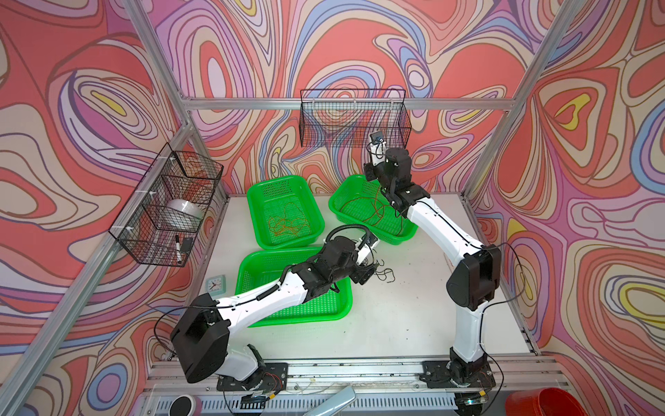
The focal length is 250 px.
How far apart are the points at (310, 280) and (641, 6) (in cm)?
95.5
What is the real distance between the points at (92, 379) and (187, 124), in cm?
80.6
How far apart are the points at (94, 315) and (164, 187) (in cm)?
38.2
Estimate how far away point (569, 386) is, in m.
0.73
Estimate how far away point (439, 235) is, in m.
0.58
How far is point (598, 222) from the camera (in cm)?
64.5
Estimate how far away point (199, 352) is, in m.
0.41
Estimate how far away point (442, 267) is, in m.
0.99
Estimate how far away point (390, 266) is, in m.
0.99
